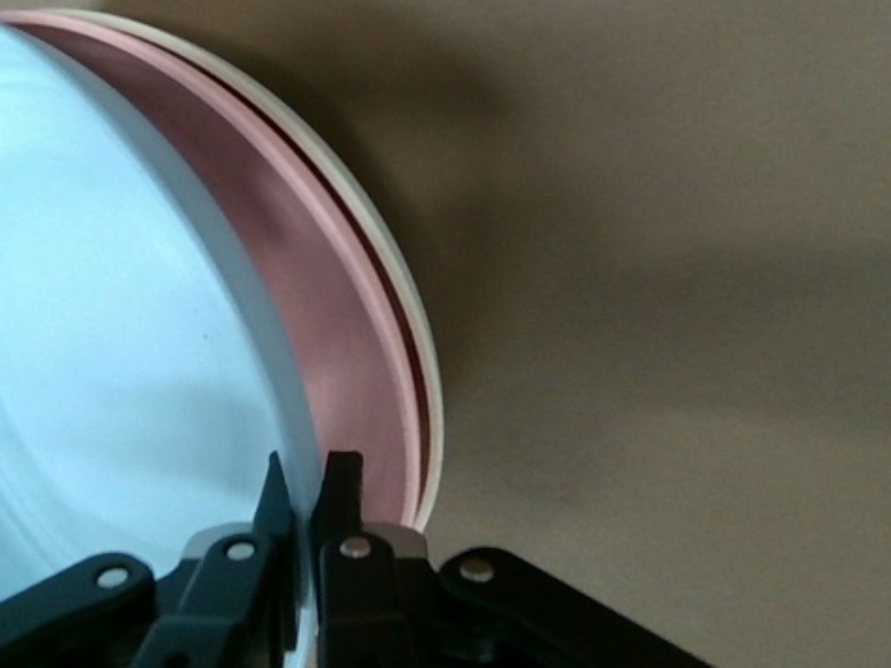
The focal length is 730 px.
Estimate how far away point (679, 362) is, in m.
0.18
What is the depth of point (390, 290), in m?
0.17
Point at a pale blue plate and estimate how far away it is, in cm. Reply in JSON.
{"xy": [38, 317], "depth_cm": 22.3}
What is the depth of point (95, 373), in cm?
21.9
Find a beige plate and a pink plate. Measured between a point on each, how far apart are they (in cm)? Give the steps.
Beige plate: at (400, 285), depth ≈ 16.9 cm
Pink plate: at (304, 262), depth ≈ 17.1 cm
Offset across the image ≈ 2.3 cm
Depth offset = 17.1 - 16.9 = 0.2 cm
Straight-line distance = sqrt(offset across the image^2 + depth offset^2) = sqrt(2.3^2 + 0.2^2) = 2.3 cm
